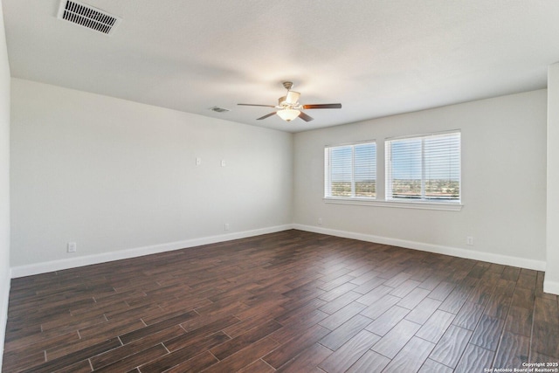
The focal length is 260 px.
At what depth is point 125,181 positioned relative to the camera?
14.0 feet

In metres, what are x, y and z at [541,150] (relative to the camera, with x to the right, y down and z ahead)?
(3.61, -0.49, 3.65)

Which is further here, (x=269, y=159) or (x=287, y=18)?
(x=269, y=159)

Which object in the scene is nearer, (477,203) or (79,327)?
(79,327)

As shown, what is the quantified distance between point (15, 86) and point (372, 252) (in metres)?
5.69

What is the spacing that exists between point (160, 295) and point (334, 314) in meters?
1.85

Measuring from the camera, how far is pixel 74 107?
3797 mm

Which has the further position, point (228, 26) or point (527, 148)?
point (527, 148)

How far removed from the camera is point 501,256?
396 cm

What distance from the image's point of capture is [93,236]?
12.9 ft

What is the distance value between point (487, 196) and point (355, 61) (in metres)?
3.08

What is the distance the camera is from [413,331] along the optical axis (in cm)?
220

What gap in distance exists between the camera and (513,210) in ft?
12.7

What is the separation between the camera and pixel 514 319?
238 centimetres

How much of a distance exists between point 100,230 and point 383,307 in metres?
4.02

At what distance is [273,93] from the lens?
391 centimetres

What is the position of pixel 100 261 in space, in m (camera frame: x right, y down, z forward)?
(-2.69, 1.13, 3.99)

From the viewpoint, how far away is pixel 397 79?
3311 millimetres

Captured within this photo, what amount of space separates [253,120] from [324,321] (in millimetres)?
4190

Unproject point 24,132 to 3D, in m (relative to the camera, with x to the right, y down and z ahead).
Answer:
(-3.31, -0.70, 3.43)

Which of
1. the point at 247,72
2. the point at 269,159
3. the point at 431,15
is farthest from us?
the point at 269,159

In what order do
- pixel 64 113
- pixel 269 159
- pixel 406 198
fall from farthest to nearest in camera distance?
pixel 269 159
pixel 406 198
pixel 64 113

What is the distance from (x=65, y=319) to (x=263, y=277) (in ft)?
6.60
